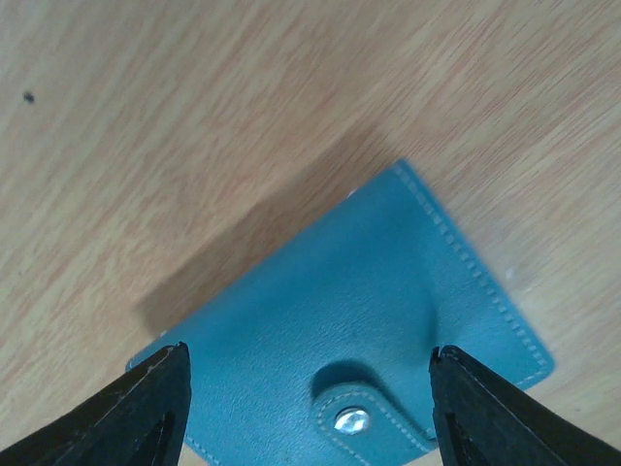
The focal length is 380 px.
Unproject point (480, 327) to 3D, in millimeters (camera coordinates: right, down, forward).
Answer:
(46, 26, 101)

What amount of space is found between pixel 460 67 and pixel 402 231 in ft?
0.150

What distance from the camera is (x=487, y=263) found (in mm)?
115

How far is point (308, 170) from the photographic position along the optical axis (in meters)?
0.110

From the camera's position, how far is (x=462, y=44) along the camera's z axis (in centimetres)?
9.7

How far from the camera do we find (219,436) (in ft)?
0.375

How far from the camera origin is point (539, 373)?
103 mm

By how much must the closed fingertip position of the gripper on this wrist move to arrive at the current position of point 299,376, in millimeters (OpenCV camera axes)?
(-3, 7, 12)

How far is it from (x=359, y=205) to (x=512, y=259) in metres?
0.053

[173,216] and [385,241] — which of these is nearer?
[385,241]

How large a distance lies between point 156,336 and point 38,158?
0.223 feet

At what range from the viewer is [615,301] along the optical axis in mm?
116

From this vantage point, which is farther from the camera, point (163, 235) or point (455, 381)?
point (163, 235)

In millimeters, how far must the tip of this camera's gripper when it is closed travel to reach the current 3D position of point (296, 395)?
20

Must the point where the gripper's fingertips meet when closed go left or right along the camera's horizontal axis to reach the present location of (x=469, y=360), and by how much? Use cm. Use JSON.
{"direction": "right", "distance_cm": 3.4}

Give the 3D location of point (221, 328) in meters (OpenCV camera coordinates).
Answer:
(-0.024, 0.027, 0.106)

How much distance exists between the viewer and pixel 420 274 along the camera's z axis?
3.83 inches

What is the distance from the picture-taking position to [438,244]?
0.096 meters

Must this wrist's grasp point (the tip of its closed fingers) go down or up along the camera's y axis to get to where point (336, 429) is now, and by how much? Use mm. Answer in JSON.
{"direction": "down", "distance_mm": 23}

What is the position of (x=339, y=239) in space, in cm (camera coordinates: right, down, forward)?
(0.8, 0.2, 9.9)

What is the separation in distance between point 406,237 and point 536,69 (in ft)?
0.181

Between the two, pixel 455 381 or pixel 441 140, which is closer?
pixel 455 381

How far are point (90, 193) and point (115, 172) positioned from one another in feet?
0.038

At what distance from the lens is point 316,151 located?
10.8 centimetres

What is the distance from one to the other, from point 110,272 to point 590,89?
15.0cm
